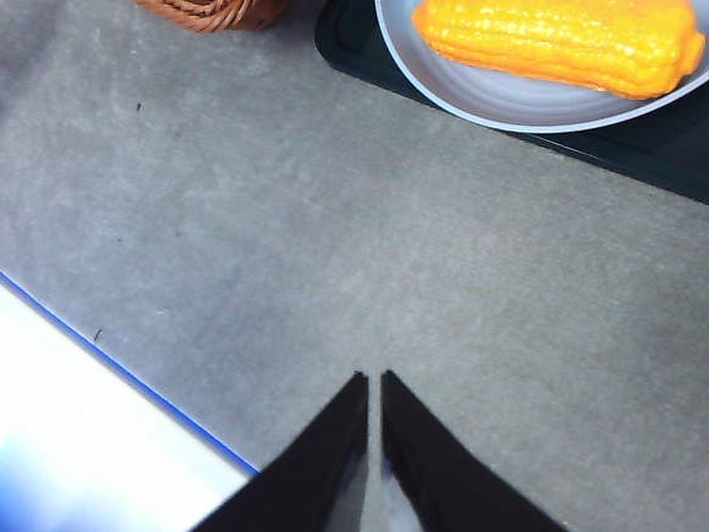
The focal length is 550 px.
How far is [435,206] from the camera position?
0.30m

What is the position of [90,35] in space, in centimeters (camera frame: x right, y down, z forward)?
(-20.2, -17.8, 43.1)

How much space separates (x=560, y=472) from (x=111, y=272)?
298 millimetres

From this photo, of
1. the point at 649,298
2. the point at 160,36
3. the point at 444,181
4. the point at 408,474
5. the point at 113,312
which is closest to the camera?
the point at 408,474

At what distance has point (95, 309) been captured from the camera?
376 millimetres

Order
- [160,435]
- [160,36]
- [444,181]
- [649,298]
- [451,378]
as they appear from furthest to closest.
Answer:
1. [160,36]
2. [160,435]
3. [444,181]
4. [451,378]
5. [649,298]

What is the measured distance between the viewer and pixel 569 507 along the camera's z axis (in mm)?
250

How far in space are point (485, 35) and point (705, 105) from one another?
109 mm

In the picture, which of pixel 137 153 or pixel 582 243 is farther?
pixel 137 153

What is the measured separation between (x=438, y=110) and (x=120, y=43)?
0.846ft

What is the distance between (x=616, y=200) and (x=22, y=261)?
1.292 feet

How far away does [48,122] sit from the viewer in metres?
0.43

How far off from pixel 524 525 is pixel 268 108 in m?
0.33

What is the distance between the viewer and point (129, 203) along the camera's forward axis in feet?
1.25

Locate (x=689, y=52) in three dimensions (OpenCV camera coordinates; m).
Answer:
(0.142, -0.090, 0.229)

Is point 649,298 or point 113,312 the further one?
point 113,312

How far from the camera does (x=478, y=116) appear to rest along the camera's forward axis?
0.27 metres

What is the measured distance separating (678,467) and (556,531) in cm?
21.3

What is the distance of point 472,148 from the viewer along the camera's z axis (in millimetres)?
300

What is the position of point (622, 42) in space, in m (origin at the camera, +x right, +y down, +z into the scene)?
(0.114, -0.095, 0.231)

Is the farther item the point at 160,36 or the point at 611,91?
the point at 160,36

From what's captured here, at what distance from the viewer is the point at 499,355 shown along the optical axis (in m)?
0.27

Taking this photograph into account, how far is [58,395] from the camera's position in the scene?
36.9 cm
